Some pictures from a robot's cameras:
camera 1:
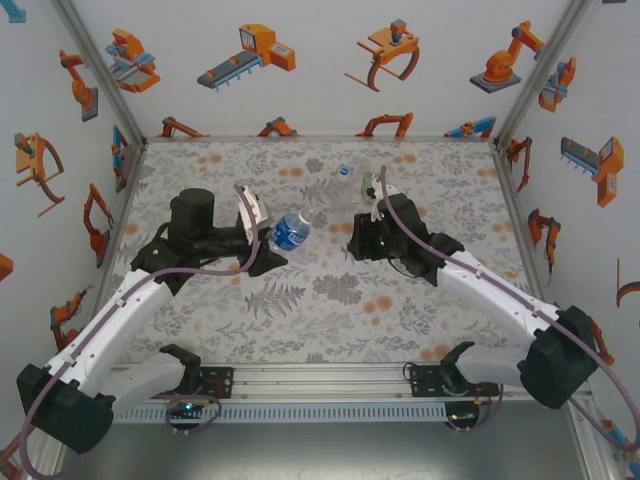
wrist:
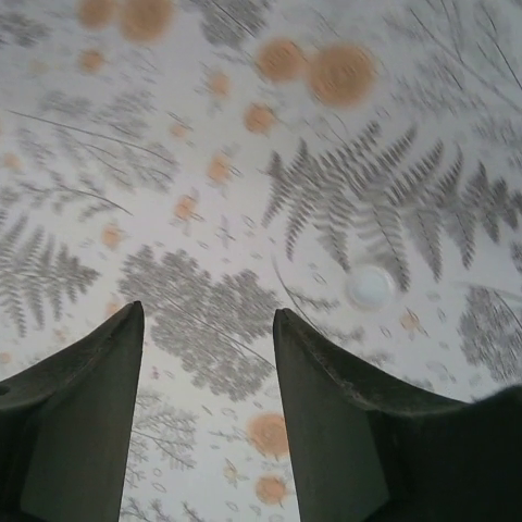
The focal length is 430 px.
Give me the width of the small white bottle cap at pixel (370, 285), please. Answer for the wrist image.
2.9 cm
